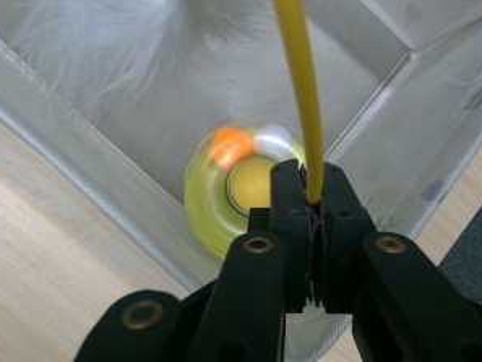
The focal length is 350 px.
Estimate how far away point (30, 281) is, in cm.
30.2
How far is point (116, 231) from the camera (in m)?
0.315
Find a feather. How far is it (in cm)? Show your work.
Position in the image: (119, 28)
Endpoints: (15, 42), (244, 42)
Span in pixels = 244 − 15 = 229 px
Physical span ≈ 20.3 cm
Depth = focal length × physical span ÷ span in pixels = 350 × 20.3 ÷ 229 = 31.0 cm
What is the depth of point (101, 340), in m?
0.052
